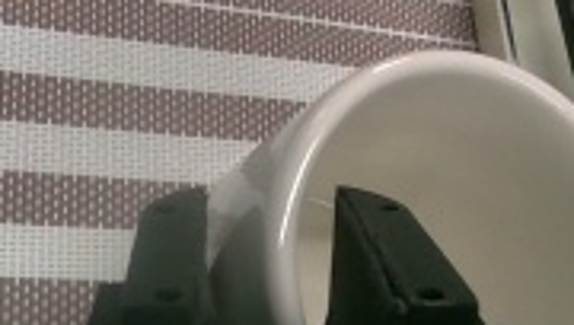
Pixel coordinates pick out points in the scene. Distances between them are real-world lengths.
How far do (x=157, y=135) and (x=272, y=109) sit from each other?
0.030m

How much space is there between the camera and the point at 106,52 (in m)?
0.157

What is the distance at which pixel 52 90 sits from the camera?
0.489 feet

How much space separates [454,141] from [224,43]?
0.249ft

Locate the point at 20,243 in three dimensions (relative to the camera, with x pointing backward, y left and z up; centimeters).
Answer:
(-13.7, 5.5, -1.7)

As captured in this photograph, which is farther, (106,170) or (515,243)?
(106,170)

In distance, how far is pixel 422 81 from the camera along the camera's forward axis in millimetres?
93

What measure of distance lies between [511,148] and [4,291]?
0.320 ft

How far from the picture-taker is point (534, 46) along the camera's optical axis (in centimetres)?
21.0

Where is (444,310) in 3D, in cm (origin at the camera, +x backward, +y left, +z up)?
(-7.5, -1.6, -1.6)

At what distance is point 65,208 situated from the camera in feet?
0.469

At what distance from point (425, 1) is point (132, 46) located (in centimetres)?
8.6

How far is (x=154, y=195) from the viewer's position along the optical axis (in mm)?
152

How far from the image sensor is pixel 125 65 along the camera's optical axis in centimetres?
15.8

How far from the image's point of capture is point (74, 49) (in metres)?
0.154

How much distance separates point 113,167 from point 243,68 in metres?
0.042

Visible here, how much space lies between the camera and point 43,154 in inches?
5.68

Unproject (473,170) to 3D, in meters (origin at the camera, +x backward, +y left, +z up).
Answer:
(-0.119, -0.030, -0.002)

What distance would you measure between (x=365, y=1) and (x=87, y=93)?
8.1 centimetres
